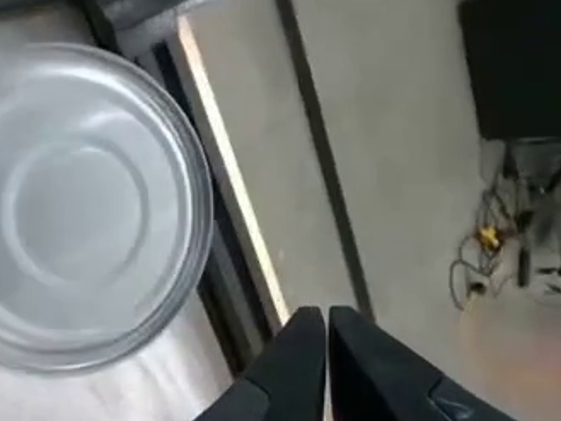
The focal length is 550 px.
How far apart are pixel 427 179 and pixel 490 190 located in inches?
21.96

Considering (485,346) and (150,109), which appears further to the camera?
(485,346)

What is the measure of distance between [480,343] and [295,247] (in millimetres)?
1290

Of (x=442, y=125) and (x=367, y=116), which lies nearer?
(x=367, y=116)

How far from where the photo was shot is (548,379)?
3.043m

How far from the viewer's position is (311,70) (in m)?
1.542

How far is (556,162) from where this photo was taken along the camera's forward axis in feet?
9.330

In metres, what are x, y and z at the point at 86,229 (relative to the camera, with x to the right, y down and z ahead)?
(-0.053, 0.005, 0.150)

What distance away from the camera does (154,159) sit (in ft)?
0.529

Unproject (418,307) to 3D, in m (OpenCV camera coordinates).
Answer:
(0.499, 0.353, 1.990)

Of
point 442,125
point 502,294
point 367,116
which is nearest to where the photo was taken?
point 367,116

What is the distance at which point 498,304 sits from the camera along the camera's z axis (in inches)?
98.60

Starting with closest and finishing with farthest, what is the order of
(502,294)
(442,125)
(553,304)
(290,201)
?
(290,201) → (442,125) → (502,294) → (553,304)

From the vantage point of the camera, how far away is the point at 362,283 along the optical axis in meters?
1.728

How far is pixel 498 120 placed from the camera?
225.2 centimetres

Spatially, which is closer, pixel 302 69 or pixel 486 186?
pixel 302 69

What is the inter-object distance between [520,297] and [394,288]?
1.184 m

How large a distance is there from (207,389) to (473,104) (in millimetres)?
2285

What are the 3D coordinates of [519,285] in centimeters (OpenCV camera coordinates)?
(117.0, 36.9, 269.6)

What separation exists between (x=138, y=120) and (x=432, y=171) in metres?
1.983

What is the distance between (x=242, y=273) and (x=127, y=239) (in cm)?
6.6

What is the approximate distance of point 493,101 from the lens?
87.77 inches

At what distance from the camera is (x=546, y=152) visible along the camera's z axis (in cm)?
280.3
